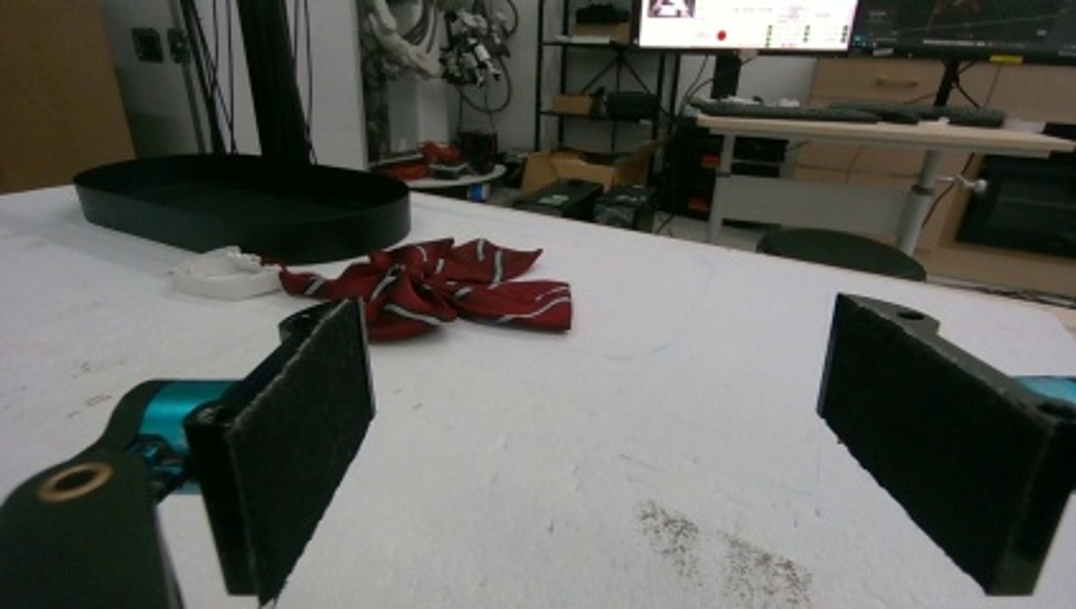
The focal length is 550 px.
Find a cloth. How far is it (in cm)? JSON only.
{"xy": [432, 282], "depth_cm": 30.9}
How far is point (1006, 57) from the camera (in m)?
1.418
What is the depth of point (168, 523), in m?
0.165
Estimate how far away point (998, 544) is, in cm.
6.4
